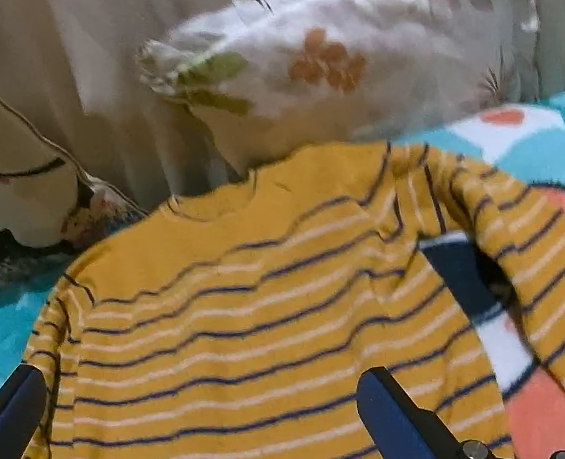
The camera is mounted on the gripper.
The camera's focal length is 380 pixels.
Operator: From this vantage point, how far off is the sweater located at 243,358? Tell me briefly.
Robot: Its depth is about 28.6 cm.
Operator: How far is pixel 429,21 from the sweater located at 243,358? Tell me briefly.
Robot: 38.2 cm
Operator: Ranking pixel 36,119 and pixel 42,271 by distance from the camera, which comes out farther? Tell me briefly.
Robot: Pixel 42,271 is farther.
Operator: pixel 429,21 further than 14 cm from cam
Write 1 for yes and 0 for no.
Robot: 1
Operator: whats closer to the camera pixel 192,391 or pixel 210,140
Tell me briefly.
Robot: Pixel 192,391 is nearer the lens.
